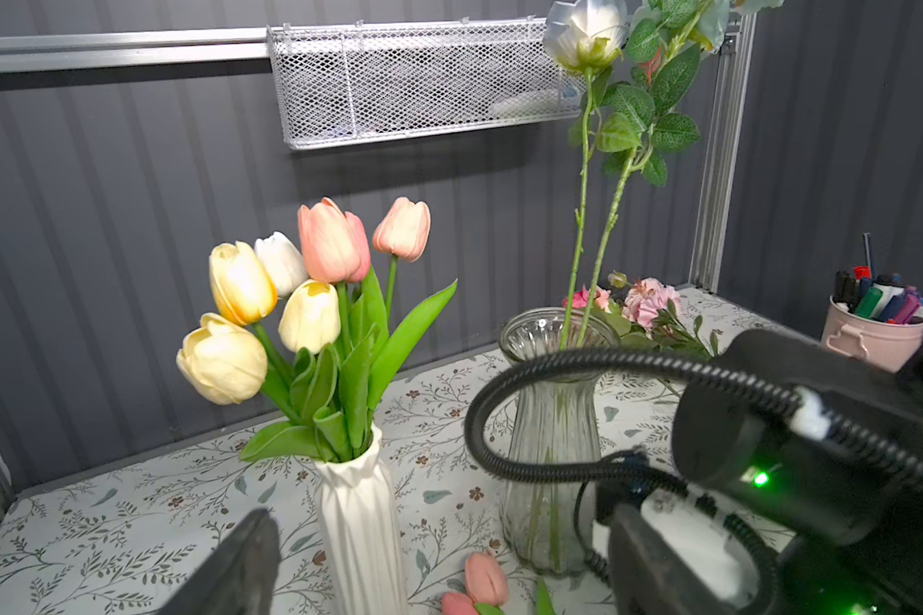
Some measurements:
What's the horizontal direction, as seen in this image, that the white vase should be moved to line up with the gripper? -> Right
Quick check: is the gripper on the right side of the pink tulip near column 404, row 227? Write 1 for yes and 0 for no. -> 1
In the frame, is the coral-pink tulip near column 486, row 581 right or left of the jaws? -> Right
Is the pink tulip near column 404, row 227 down or up from the coral-pink tulip near column 486, row 581 as it appears in the image? -> Up
